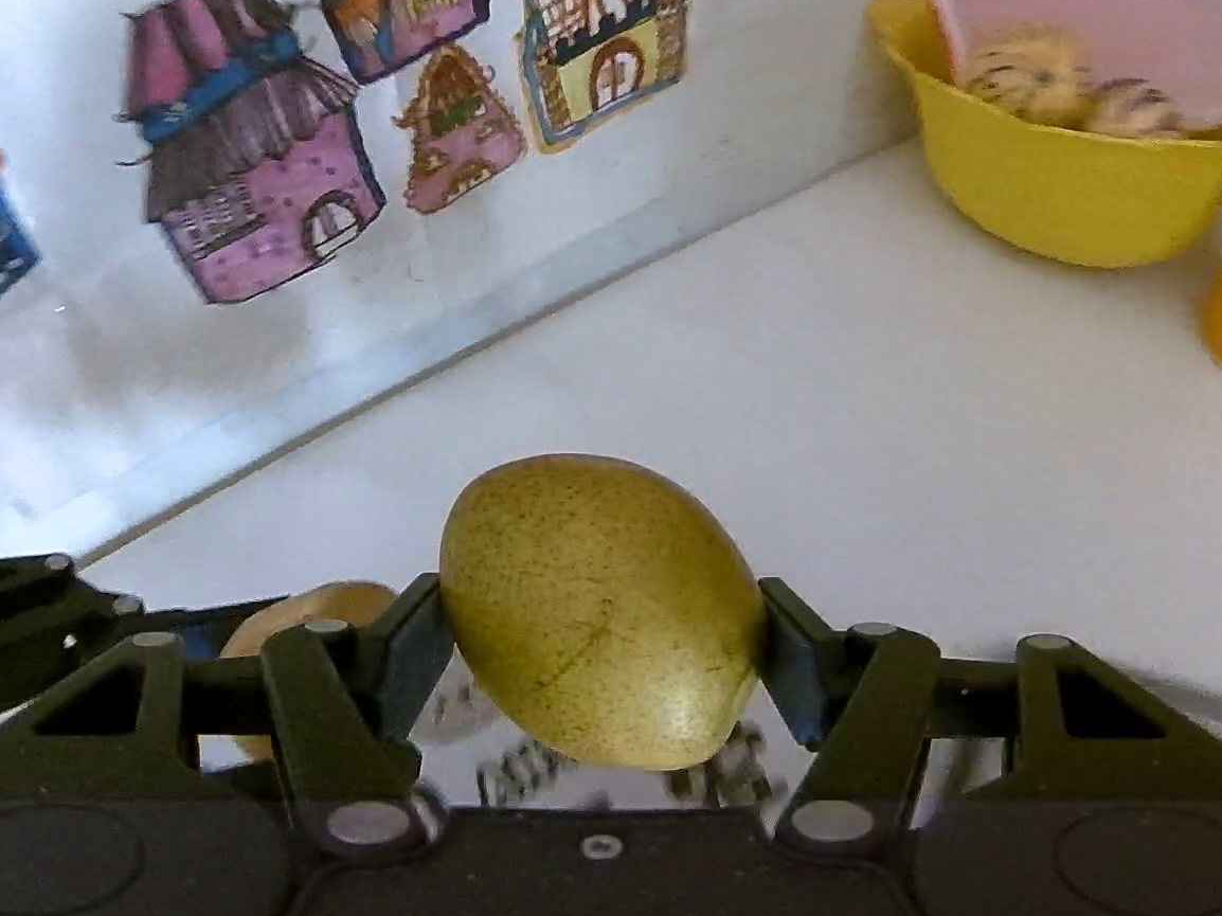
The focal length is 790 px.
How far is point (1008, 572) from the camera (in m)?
0.24
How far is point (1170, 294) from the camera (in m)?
0.32
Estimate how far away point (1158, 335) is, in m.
0.30
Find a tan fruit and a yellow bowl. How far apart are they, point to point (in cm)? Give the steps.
Tan fruit: pixel (601, 603), depth ≈ 11.0 cm
Yellow bowl: pixel (1072, 197), depth ≈ 28.4 cm
Offset in the image plane ≈ 23.0 cm
Depth offset = 28.4 - 11.0 = 17.4 cm
Distance = √(offset in the image plane² + depth offset²) = √(23.0² + 17.4²) = 28.8 cm
